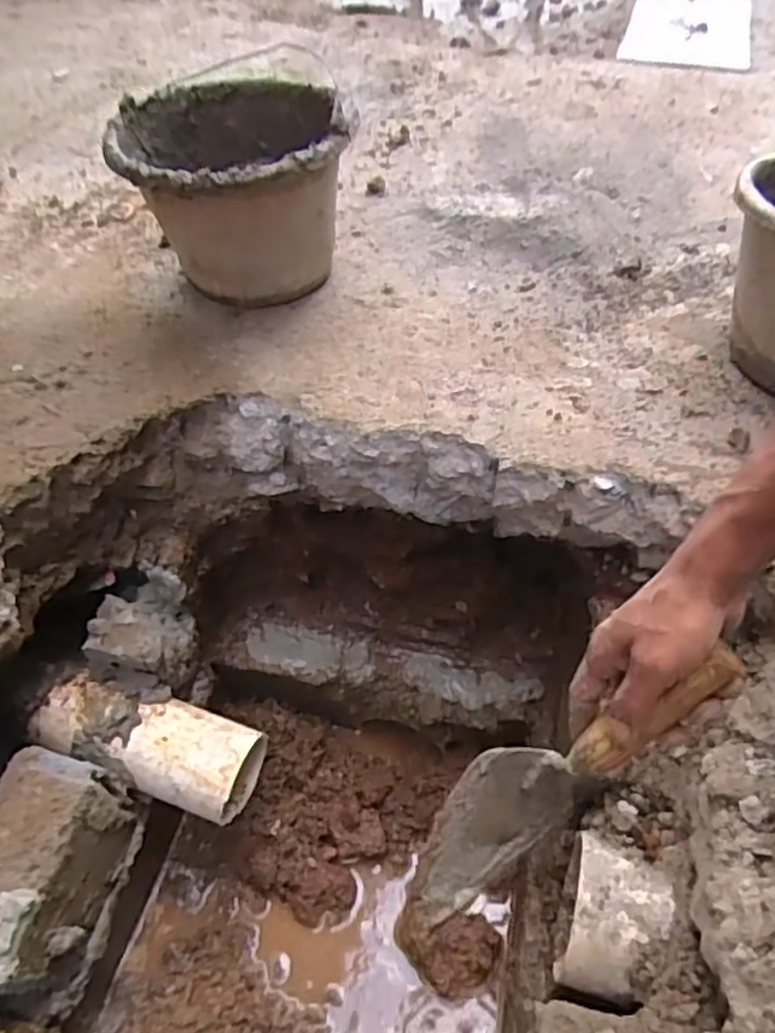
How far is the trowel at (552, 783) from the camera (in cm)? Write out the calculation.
Endpoints: (413, 909), (725, 645)
Real span ≈ 27.8 cm
Span in pixels = √((725 - 413)² + (909 - 645)²) = 409 px
Focal length ≈ 700 px
Distance = focal length · real span / span in pixels = 700 · 27.8 / 409 = 47.6 cm
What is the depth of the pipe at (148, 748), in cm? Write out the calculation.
Endpoints: (43, 699), (257, 785)
Real span ≈ 22.5 cm
Span in pixels = √((257 - 43)² + (785 - 699)²) = 231 px
Distance = focal length · real span / span in pixels = 700 · 22.5 / 231 = 68.2 cm
